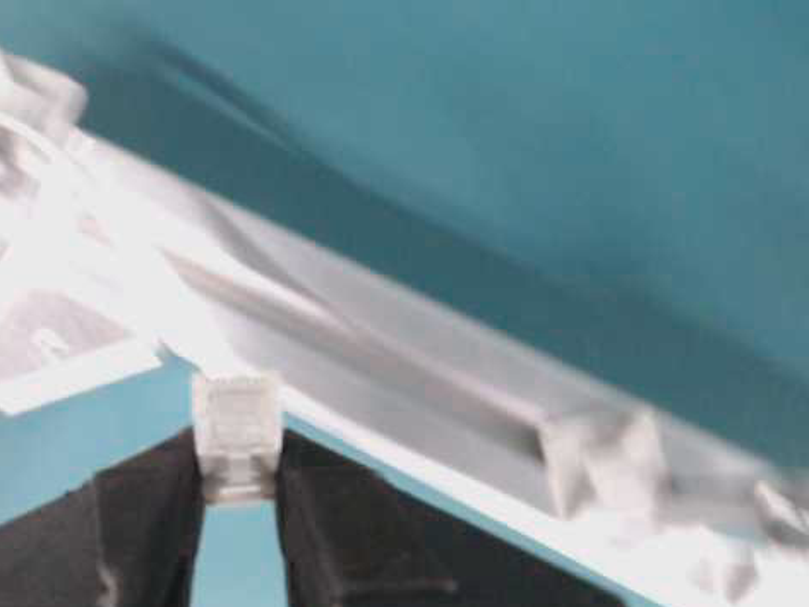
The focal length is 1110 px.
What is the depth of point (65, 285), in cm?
21.7
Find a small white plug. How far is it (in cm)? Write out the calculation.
Pixel: (235, 439)
Endpoints: (238, 376), (238, 503)
Apparent span = 503 - 376 = 127 px
Actual span ≈ 1.7 cm
Distance from the camera = focal length · actual span / apparent span = 1110 · 1.7 / 127 = 14.9 cm
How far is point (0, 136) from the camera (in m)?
0.209
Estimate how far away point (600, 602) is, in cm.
8.7
